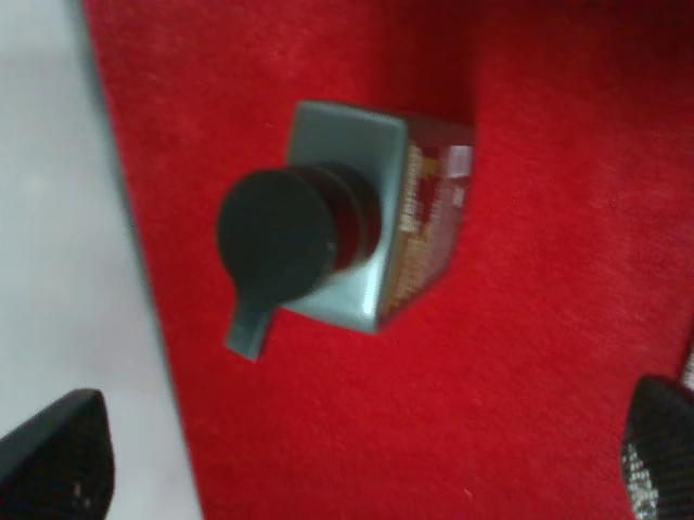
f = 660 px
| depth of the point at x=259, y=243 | 6 inches |
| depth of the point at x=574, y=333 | 10 inches |
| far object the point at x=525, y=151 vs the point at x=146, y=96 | the point at x=146, y=96 |
